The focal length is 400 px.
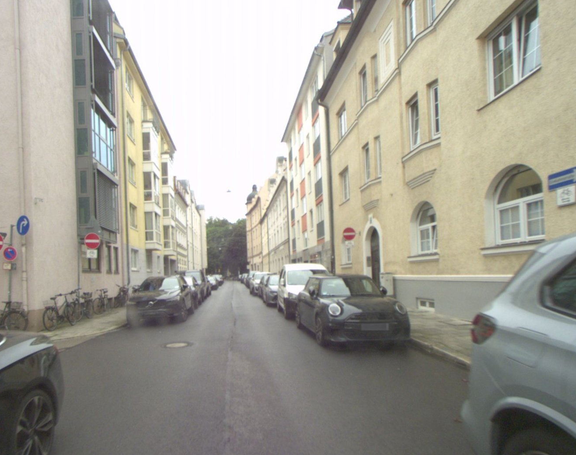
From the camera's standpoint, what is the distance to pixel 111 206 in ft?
55.4

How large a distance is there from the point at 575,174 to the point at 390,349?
416 centimetres

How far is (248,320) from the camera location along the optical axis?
13.1 metres

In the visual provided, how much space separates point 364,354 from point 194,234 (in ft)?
180

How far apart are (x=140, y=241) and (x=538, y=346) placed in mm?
24205

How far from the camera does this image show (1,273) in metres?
10.3

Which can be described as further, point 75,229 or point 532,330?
point 75,229

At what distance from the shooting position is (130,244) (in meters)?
21.4

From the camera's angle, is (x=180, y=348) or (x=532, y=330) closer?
(x=532, y=330)

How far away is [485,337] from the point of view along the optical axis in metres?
2.63

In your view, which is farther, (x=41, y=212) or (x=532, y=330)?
(x=41, y=212)

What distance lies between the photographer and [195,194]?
63.5 meters

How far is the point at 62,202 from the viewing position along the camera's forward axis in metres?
13.1

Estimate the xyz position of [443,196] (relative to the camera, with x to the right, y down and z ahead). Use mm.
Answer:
(4050, -754, 11736)

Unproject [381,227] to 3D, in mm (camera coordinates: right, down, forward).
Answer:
(3411, 90, 16190)

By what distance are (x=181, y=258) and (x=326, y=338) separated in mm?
37535

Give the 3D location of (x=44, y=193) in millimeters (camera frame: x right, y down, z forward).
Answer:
(-7705, -1107, 11698)

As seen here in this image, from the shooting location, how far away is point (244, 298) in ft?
81.1

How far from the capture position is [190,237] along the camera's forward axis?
53396mm

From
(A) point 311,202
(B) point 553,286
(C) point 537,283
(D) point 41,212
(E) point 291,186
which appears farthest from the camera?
(E) point 291,186

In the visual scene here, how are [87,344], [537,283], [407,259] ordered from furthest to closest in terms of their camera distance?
[407,259] → [87,344] → [537,283]

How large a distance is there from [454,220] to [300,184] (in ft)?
77.2

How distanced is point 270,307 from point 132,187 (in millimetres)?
11632
